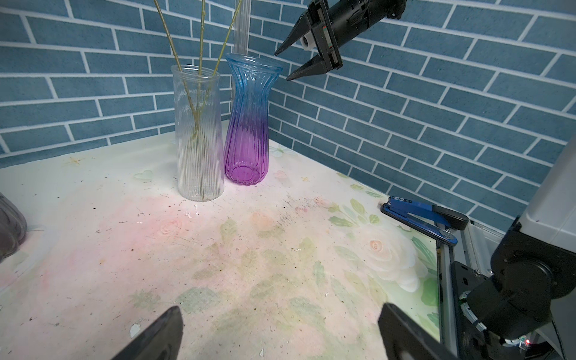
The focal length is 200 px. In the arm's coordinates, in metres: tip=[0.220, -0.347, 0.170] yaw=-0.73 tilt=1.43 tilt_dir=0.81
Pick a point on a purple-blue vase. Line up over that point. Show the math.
Purple-blue vase: pixel (255, 73)
Spot straight below the gripper: below the picture
Error right in the picture ≈ -0.057 m
Error up in the picture ≈ 0.347 m
Picture right, in the arm's axes = (cos(yaw), sin(yaw)) = (cos(-0.73), sin(-0.73)) = (0.745, -0.667)
Picture up, in the arm's axes = (-sin(yaw), cos(yaw)) = (0.667, 0.745)
Move = error right * picture right + error up * picture up = -0.057 * (0.745, -0.667) + 0.347 * (0.667, 0.745) = (0.189, 0.297) m
Target = tip + move = (0.220, -0.347) + (0.189, 0.297) = (0.409, -0.050) m
Distance to move = sqrt(0.189^2 + 0.297^2) = 0.352 m
Lined up to begin with (within 0.02 m)? 0.352 >= 0.02, so no
